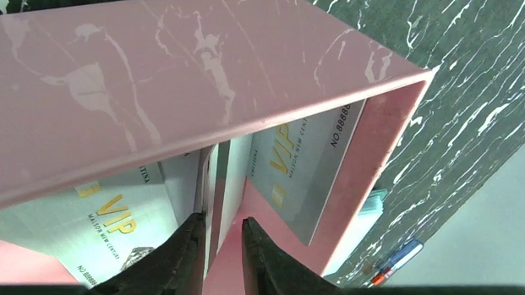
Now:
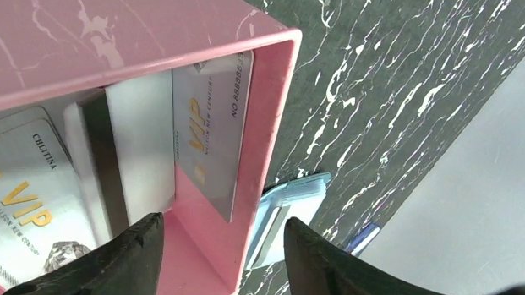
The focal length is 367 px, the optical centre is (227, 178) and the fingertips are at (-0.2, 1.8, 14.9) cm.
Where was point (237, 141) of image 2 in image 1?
[333, 170]
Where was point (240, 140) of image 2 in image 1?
[337, 169]
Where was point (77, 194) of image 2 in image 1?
[161, 206]
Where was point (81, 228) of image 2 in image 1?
[159, 235]
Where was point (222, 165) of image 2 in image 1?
[309, 190]
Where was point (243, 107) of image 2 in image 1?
[346, 138]
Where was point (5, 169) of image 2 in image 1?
[105, 183]
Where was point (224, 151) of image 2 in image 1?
[314, 177]
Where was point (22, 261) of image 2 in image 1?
[103, 264]
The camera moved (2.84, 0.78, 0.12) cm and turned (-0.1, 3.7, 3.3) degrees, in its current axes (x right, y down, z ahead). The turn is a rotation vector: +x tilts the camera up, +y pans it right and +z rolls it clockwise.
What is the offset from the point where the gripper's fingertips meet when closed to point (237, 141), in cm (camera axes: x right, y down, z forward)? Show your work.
Match in image 1: (333, 170)
Lens distortion: small
With the camera's turn undone = (333, 170) rotated by (0.1, -3.7, -3.3) degrees = (307, 164)
Parallax in x = 307 - 237 = 70 px
Pixels from centre = 307 - 227 = 80 px
Depth = (focal length × move right - pixels from centre × move ahead) / parallax = (367 × 2.84 - 80 × 0.12) / 70 = (1042.28 - 9.6) / 70 = 1032.68 / 70 = 14.8 cm
Right of the camera = (x - centre x) × depth / focal length = (237 - 227) × 14.8 / 367 = 0.4 cm
Down from the camera = (y - centre y) × depth / focal length = (141 - 178) × 14.8 / 367 = -1.5 cm
From the fingertips = (right, down, depth) - fingertips = (0.4, -1.5, 14.8) - (-0.2, 1.8, 14.9) = (0.6, -3.3, -0.1) cm
Between the fingers? no
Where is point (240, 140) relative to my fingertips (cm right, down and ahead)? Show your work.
Match in image 1: (337, 169)
Lens distortion: small
With the camera's turn undone = (337, 169) rotated by (0.1, -3.7, -3.3) degrees = (311, 163)
Parallax in x = 311 - 240 = 71 px
Pixels from centre = 311 - 227 = 84 px
Depth = (focal length × move right - pixels from centre × move ahead) / parallax = (367 × 2.84 - 84 × 0.12) / 71 = (1042.28 - 10.08) / 71 = 1032.2 / 71 = 14.5 cm
Right of the camera = (x - centre x) × depth / focal length = (240 - 227) × 14.5 / 367 = 0.5 cm
Down from the camera = (y - centre y) × depth / focal length = (140 - 178) × 14.5 / 367 = -1.5 cm
From the fingertips = (right, down, depth) - fingertips = (0.5, -1.5, 14.5) - (-0.2, 1.8, 14.9) = (0.7, -3.3, -0.4) cm
Between the fingers? no
